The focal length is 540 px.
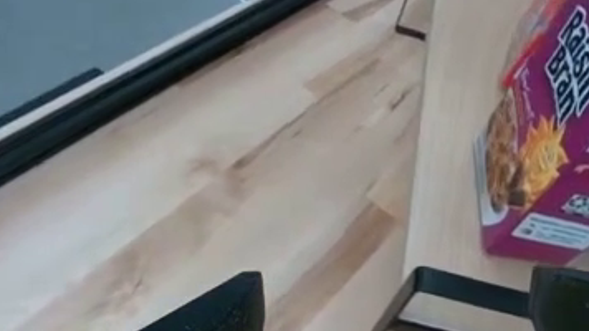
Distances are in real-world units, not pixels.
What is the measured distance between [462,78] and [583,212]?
13.6 cm

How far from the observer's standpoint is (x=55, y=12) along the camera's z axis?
161.2 cm

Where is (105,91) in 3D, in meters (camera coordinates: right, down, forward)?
(-0.146, -0.056, 0.436)

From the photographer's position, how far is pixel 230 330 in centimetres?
8.6

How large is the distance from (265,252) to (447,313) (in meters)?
0.19

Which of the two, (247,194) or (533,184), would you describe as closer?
(533,184)

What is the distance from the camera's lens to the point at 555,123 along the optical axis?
203mm

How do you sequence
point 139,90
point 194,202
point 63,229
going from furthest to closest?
point 139,90
point 194,202
point 63,229

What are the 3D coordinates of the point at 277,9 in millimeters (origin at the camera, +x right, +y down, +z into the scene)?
(-16, -153, 541)

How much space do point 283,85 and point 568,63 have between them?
1.044 feet

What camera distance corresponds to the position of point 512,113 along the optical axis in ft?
0.81

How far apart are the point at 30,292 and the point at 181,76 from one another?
21.4cm

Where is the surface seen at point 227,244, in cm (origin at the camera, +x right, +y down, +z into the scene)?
(-4.7, 5.7, 39.0)

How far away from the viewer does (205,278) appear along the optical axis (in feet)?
1.22

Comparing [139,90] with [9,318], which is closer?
[9,318]

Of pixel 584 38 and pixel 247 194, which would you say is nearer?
pixel 584 38

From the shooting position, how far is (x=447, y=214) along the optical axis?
25.6 centimetres

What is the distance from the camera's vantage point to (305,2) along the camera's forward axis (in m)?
0.57

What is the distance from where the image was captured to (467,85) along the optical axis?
12.51 inches

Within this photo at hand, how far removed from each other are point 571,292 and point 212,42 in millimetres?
449

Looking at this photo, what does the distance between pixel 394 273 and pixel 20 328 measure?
0.25m

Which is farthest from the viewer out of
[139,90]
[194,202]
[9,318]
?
[139,90]

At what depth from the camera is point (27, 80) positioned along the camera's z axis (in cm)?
144.5
